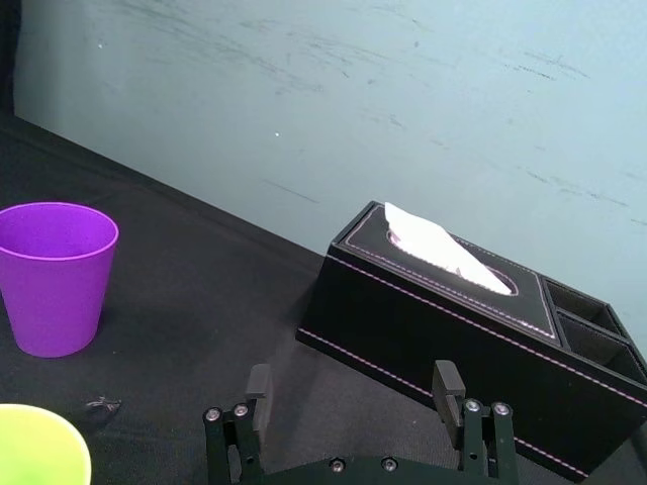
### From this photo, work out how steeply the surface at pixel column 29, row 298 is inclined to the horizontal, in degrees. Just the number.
83

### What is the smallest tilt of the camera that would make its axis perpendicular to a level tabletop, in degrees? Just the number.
63

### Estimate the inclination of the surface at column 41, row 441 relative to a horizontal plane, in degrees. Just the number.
80

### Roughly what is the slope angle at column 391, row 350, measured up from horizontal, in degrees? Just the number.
89

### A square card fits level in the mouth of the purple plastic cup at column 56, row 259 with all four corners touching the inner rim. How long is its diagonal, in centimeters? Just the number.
6.3

